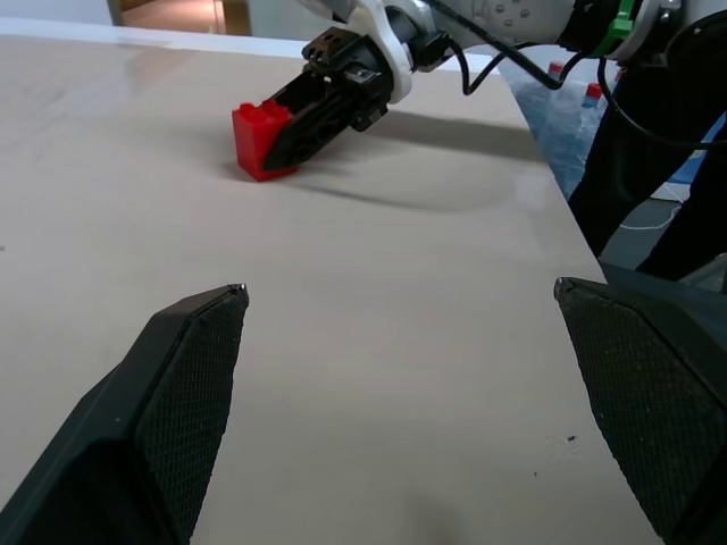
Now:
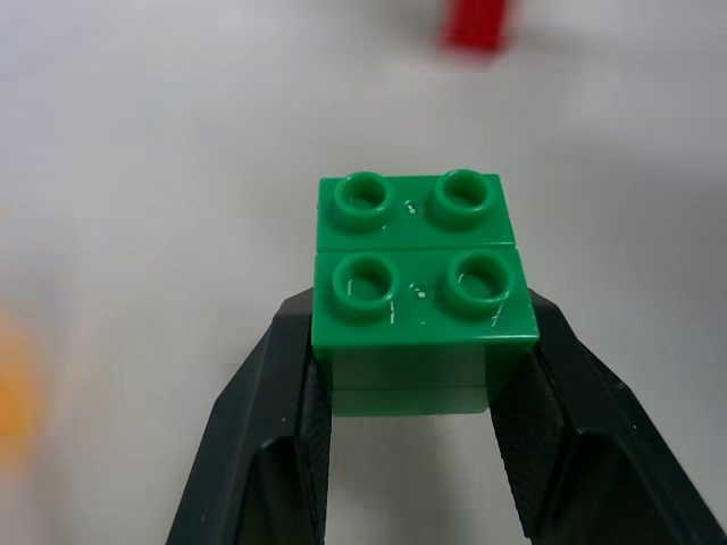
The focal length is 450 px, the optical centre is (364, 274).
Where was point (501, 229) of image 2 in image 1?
moved
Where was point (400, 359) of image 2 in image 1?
on the gripper
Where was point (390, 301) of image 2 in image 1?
moved
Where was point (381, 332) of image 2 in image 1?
moved
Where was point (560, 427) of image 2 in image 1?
on the gripper
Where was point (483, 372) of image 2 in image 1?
on the gripper
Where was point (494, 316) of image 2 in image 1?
moved
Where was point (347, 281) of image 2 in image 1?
moved
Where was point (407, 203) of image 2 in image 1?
moved
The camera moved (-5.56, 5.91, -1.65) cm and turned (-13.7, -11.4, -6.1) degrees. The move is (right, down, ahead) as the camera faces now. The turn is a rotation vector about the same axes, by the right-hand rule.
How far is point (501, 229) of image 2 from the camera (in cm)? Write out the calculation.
Same point in image 1: it moved, so can't triangulate
Estimated depth ~ 7.8 cm
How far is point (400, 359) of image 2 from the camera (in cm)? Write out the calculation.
Same point in image 1: it moves with the camera, so can't triangulate
Estimated depth ~ 7.1 cm
